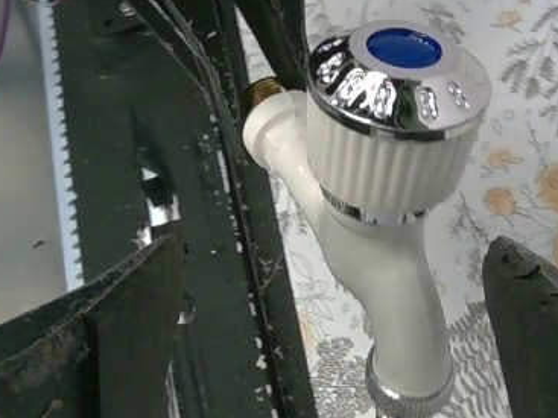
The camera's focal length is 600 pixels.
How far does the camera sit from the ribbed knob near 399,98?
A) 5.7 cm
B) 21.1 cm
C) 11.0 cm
C

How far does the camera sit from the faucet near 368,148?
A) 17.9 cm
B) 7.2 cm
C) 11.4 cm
C

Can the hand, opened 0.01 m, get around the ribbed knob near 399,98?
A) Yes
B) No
B

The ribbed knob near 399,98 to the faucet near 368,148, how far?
1.1 cm

